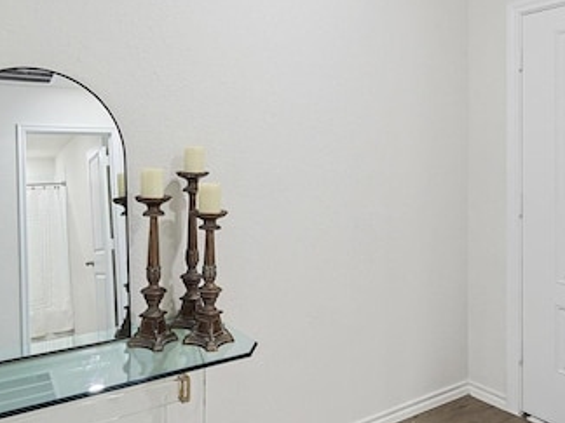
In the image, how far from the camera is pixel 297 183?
2.44 metres

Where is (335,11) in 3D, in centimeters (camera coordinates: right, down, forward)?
(24, -92, 250)

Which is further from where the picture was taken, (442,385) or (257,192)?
(442,385)

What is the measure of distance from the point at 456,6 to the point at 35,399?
275cm

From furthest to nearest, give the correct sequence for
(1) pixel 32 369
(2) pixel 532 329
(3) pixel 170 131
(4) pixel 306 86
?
(2) pixel 532 329
(4) pixel 306 86
(3) pixel 170 131
(1) pixel 32 369

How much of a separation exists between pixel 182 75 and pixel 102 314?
91 cm

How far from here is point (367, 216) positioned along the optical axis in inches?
107

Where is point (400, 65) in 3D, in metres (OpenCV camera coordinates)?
(0.58, -0.74, 2.80)

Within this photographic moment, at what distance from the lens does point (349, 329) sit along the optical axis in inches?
107

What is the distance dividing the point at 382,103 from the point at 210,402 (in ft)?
5.17

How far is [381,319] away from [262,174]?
1.03m

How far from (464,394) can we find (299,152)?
1.77m

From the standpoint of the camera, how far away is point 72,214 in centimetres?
182

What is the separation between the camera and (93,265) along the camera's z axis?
1878mm

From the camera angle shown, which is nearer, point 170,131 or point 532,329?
point 170,131

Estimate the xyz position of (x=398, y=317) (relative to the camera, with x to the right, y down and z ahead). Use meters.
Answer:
(0.57, 0.52, 2.92)

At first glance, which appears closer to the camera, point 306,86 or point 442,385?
point 306,86

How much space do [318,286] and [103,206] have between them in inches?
42.7

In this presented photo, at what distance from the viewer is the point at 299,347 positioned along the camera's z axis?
252 cm

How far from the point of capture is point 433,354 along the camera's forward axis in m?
3.11

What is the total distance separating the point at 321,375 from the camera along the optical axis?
103 inches

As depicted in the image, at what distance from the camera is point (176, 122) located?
2.06m

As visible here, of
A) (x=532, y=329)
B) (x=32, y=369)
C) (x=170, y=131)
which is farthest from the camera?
(x=532, y=329)
